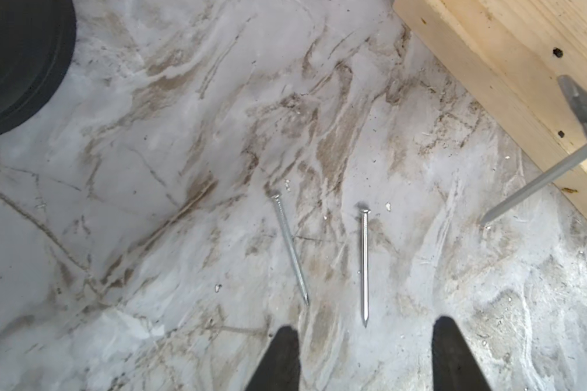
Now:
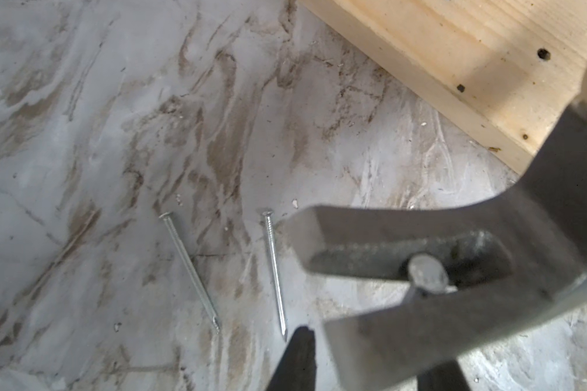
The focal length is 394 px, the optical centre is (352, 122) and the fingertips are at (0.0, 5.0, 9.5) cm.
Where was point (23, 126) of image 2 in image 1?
[159, 95]
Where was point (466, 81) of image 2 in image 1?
[566, 129]
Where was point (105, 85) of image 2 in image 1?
[236, 73]
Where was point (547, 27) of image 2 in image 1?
out of view
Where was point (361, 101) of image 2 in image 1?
[456, 127]
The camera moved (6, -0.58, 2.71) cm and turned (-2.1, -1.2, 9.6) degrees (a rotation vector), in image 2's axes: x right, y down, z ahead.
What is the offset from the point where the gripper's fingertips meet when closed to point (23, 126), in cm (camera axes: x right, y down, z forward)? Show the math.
Same point in image 1: (159, 95)
Lens distortion: small
Corrected for the turn = (159, 95) rotated by (2.1, 1.2, -9.6) degrees = (166, 113)
Parallax in x = 166 - 23 = 143 px
Pixels from centre = 166 - 352 = -186 px
Depth = (focal length * move right - pixels from centre * move ahead) / parallax = (394 * 6 - (-186) * 2.71) / 143 = (2364 - (-504.06)) / 143 = 2868.06 / 143 = 20.1 cm
Right of the camera = (x - centre x) * depth / focal length = (23 - 352) * 20.1 / 394 = -16.8 cm
Down from the camera = (y - centre y) * depth / focal length = (126 - 122) * 20.1 / 394 = 0.2 cm
Offset = (right, down, depth) - fingertips = (-16.8, 0.2, 20.1) - (0.0, 5.0, 9.5) = (-16.8, -4.8, 10.6) cm
Between the fingers? no
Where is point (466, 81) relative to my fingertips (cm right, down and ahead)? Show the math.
Same point in image 1: (566, 129)
Lens distortion: small
Corrected for the turn = (566, 129) rotated by (2.1, 1.2, -9.6) degrees = (574, 78)
Parallax in x = 574 - 466 = 108 px
Pixels from centre = 574 - 352 = 222 px
Depth = (focal length * move right - pixels from centre * move ahead) / parallax = (394 * 6 - 222 * 2.71) / 108 = (2364 - 601.62) / 108 = 1762.38 / 108 = 16.3 cm
Right of the camera = (x - centre x) * depth / focal length = (466 - 352) * 16.3 / 394 = 4.7 cm
Down from the camera = (y - centre y) * depth / focal length = (81 - 122) * 16.3 / 394 = -1.7 cm
Offset = (right, down, depth) - fingertips = (4.7, -1.7, 16.3) - (0.0, 5.0, 9.5) = (4.7, -6.7, 6.8) cm
Between the fingers? no
